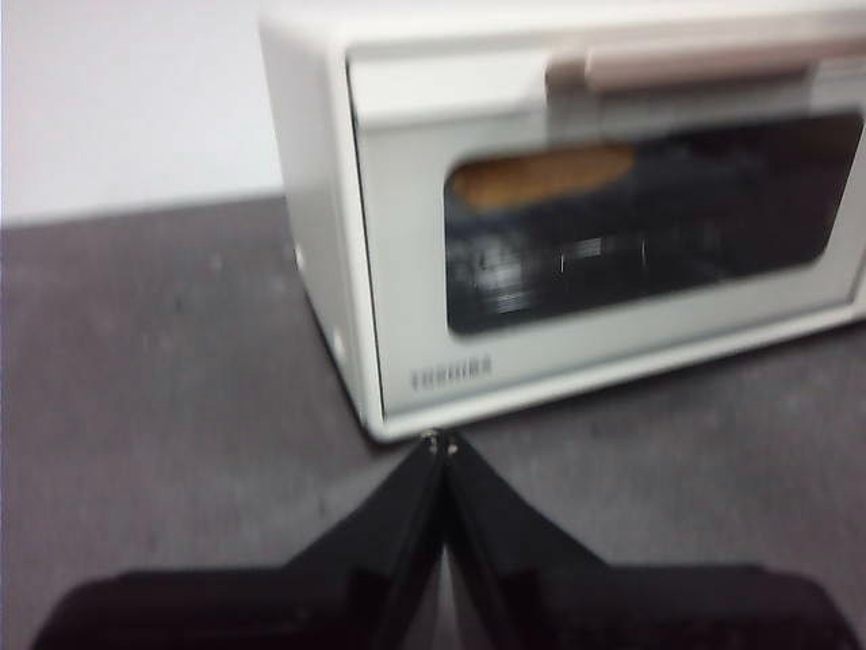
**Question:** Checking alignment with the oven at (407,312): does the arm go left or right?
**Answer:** Left, I think.

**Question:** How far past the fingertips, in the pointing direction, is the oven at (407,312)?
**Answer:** 142 millimeters in the pointing direction.

